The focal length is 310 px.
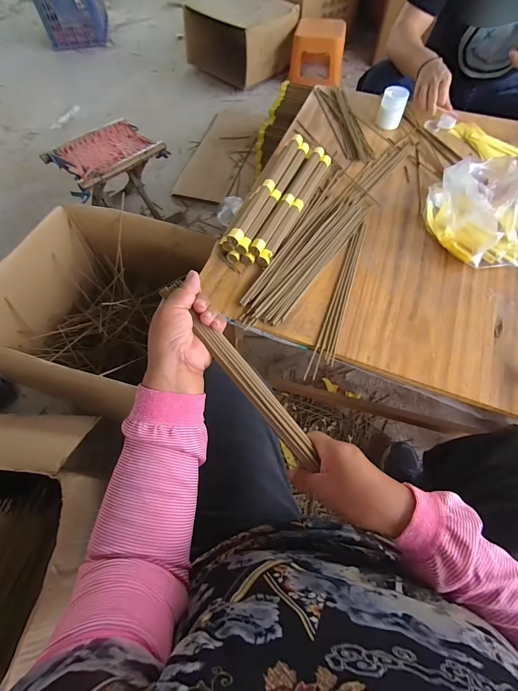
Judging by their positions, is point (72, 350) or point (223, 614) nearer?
point (223, 614)

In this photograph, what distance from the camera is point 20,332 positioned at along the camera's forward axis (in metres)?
0.680

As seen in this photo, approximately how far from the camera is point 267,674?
16.4 cm

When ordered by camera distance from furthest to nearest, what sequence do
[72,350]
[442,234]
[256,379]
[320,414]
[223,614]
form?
[320,414] > [72,350] > [442,234] > [256,379] > [223,614]

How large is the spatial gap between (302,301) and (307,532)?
33.4 centimetres

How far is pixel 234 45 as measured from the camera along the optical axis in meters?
1.504

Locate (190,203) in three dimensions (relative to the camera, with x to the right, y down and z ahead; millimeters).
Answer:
(-276, -574, 1262)

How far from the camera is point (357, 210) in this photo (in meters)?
0.613

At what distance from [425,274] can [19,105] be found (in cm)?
199.6

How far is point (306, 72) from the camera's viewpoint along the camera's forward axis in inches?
63.75

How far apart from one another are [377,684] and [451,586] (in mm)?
115

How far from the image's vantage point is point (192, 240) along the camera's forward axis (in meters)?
0.698

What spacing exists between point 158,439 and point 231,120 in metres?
1.675

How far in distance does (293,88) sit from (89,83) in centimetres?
117.6

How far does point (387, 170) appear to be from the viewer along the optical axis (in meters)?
0.676

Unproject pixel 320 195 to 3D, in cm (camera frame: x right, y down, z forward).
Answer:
(12.5, -30.4, 63.6)

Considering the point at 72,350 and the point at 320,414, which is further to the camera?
the point at 320,414

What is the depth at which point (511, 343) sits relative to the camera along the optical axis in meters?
0.489

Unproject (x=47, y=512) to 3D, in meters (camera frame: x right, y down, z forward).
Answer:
(-0.335, 0.265, 0.496)

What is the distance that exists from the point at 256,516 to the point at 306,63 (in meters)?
2.046

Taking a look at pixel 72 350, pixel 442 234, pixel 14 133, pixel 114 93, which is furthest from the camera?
pixel 114 93

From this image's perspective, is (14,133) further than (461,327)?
Yes

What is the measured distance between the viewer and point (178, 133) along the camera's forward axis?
1.465 m
